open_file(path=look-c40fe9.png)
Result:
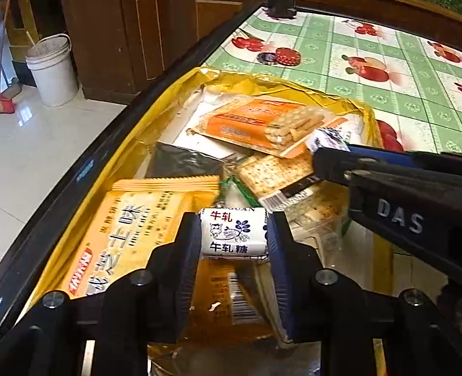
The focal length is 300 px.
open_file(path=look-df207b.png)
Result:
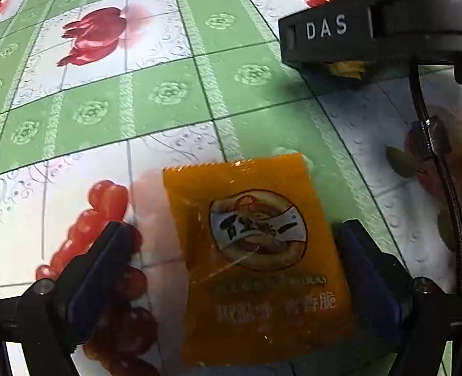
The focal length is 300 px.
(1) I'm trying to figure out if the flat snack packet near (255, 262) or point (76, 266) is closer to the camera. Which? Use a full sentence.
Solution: Comparing the flat snack packet near (255, 262) with point (76, 266), the nearer to the camera is point (76, 266).
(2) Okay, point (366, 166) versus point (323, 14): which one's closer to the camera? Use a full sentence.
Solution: Weighing point (366, 166) against point (323, 14) for camera distance, the nearer is point (323, 14).
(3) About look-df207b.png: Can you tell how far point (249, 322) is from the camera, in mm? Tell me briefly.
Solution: Along the camera's viewing axis, point (249, 322) is 97 millimetres out.
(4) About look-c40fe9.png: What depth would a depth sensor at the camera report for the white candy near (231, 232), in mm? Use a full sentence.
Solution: The camera depth at the white candy near (231, 232) is 125 millimetres.
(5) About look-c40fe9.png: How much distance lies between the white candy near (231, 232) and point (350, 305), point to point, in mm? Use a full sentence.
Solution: In the real scene, the white candy near (231, 232) and point (350, 305) are separated by 65 millimetres, point to point.
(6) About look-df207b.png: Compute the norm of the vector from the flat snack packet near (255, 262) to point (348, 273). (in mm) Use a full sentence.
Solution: The segment joining the flat snack packet near (255, 262) and point (348, 273) has a length of 35 millimetres.
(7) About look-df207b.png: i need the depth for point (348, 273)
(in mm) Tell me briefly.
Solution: The range from the camera to point (348, 273) is 101 millimetres.
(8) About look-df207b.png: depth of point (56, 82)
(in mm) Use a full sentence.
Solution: Seen from the camera, point (56, 82) lies at a depth of 173 millimetres.
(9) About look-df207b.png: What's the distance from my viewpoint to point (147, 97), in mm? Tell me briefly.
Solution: The camera's distance to point (147, 97) comes out to 160 millimetres.
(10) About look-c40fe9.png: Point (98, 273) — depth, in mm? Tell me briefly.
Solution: Point (98, 273) has a depth from the camera of 139 millimetres.
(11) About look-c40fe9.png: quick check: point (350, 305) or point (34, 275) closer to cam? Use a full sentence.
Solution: When point (350, 305) and point (34, 275) are compared by distance to the camera, the closer is point (350, 305).
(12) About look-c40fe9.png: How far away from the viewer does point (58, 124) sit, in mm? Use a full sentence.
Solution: The estimated depth of point (58, 124) from the camera is 1463 millimetres.
